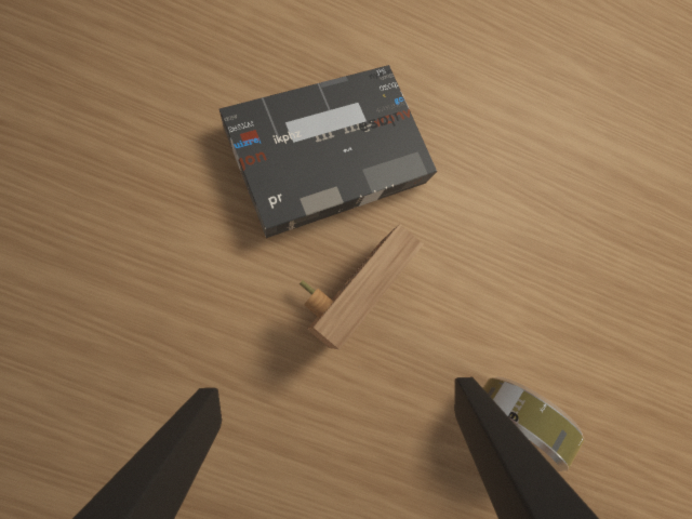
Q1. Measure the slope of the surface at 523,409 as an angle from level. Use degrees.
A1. 39°.

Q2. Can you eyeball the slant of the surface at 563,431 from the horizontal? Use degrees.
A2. 5°.

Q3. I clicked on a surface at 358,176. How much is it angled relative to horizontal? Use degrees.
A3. 0°.

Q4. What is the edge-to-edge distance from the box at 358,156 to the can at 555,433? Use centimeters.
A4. 20 centimeters.

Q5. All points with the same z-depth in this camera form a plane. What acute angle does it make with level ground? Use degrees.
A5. 15°.

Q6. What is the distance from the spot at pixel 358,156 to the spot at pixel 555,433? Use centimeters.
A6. 29 centimeters.

